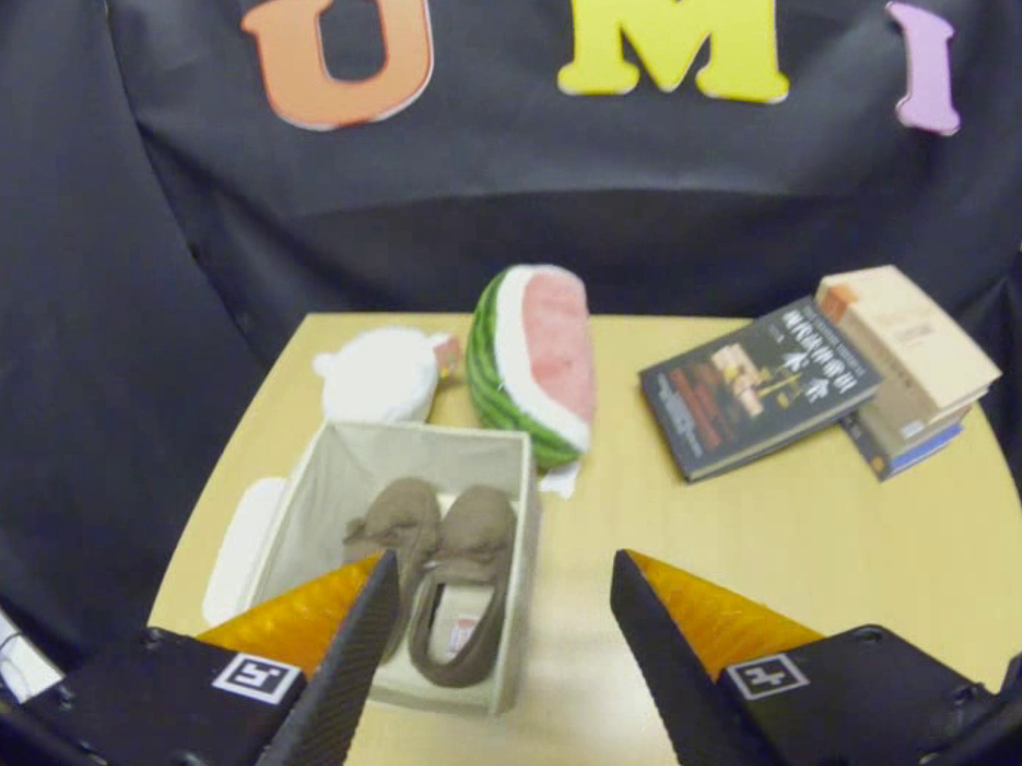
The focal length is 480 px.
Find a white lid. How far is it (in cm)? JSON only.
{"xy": [244, 544], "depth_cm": 45.8}
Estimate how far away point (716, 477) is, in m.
0.508
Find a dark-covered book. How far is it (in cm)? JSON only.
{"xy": [755, 385], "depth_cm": 51.0}
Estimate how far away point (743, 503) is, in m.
0.474
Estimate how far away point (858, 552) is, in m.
0.388
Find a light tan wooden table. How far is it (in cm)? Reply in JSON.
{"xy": [816, 540], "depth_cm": 41.5}
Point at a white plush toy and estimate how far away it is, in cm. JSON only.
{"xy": [378, 377], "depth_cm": 54.6}
